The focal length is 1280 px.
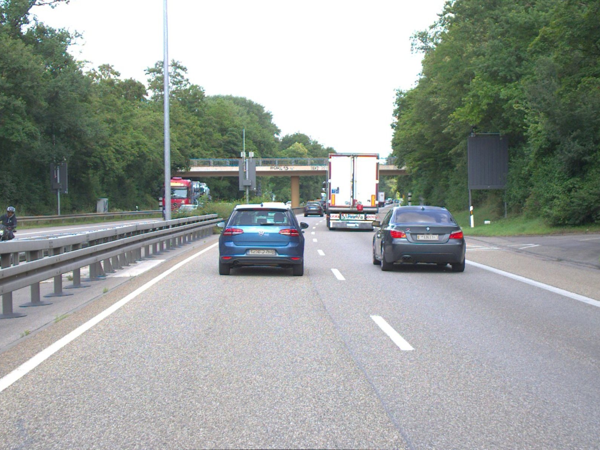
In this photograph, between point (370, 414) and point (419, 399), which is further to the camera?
point (419, 399)

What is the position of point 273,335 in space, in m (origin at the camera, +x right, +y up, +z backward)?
(-0.30, -1.24, -14.53)

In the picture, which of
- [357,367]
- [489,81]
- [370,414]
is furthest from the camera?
[489,81]

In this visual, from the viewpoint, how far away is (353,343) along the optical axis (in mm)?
13920

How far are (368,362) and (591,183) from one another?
1594 inches

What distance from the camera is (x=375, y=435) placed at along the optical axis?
849cm

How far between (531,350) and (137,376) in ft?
14.8

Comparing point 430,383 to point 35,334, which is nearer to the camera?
point 430,383

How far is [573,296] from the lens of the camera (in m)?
21.3

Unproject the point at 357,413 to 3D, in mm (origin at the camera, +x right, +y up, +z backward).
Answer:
(415, -1354, -9289)

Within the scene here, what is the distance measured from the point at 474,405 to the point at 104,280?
15.8 m

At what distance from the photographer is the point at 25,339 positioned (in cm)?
1401

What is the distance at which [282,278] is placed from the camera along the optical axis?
2490 centimetres

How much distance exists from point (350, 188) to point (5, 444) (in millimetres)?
57391

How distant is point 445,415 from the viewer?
9325mm

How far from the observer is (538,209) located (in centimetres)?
5777

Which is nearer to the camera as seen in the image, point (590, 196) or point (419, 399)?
point (419, 399)

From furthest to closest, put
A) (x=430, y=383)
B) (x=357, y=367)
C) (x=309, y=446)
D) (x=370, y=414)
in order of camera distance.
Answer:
(x=357, y=367)
(x=430, y=383)
(x=370, y=414)
(x=309, y=446)

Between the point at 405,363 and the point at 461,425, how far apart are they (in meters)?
3.39

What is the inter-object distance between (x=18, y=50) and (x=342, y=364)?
70537 millimetres

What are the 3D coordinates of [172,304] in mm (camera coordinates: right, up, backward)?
(-1847, -1139, -18558)

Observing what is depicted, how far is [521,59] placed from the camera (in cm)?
6102

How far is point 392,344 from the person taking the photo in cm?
1386
